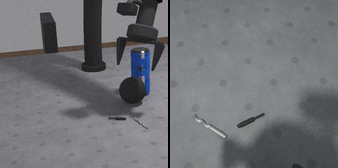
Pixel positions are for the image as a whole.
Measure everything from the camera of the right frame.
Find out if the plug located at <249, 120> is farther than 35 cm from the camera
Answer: no
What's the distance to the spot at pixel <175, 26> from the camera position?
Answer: 0.327 m
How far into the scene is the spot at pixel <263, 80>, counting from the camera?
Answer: 0.279 m
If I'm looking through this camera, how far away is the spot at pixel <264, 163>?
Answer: 0.226 m
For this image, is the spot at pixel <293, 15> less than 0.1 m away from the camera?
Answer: no
